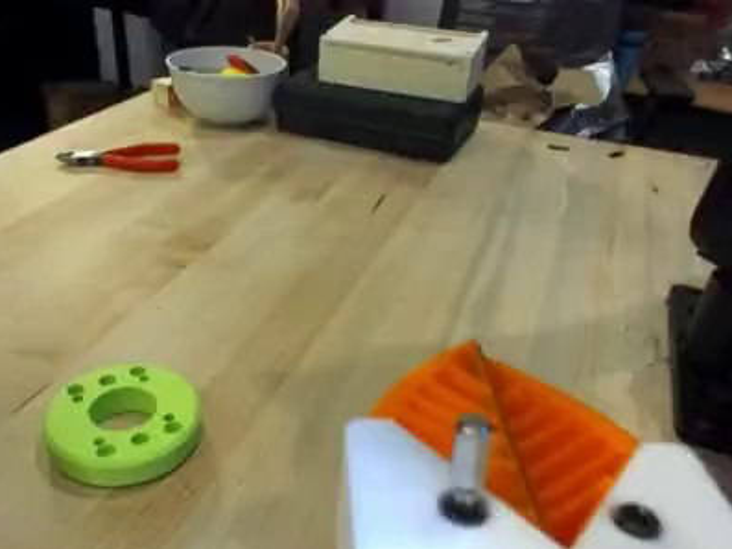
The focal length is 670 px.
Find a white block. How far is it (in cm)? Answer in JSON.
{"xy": [415, 61], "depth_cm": 78.2}
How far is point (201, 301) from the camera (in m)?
0.52
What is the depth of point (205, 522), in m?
0.35
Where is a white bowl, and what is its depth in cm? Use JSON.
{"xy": [227, 100], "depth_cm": 82.3}
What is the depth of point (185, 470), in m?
0.38
